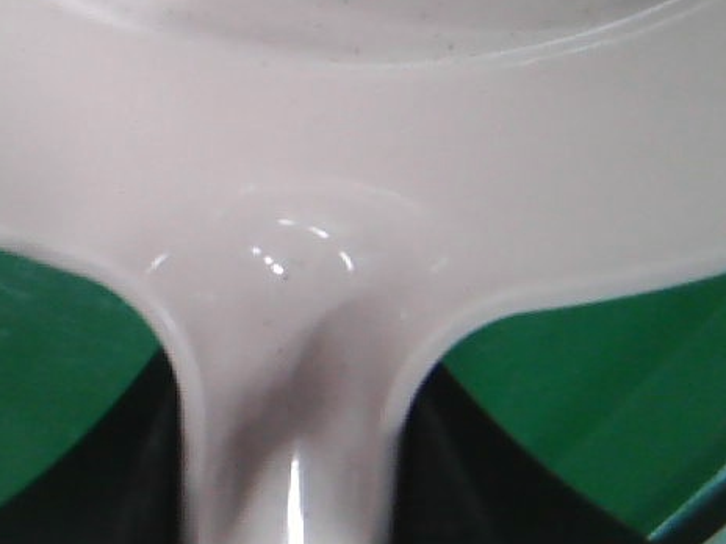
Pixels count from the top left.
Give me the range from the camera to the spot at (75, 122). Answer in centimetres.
It's roughly 11.0cm from the lens.
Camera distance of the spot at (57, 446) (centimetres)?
Roughly 20.1cm.
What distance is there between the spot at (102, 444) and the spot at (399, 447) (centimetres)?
I get 3.2cm.
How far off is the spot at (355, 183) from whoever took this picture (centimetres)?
About 11.7cm.
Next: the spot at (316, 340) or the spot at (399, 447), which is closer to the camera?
The nearer one is the spot at (399, 447).
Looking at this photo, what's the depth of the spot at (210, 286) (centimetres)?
About 10.5cm from the camera.
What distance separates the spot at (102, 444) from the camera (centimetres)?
Approximately 8.3cm.
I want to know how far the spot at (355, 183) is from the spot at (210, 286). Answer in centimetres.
About 2.8cm, straight-line.
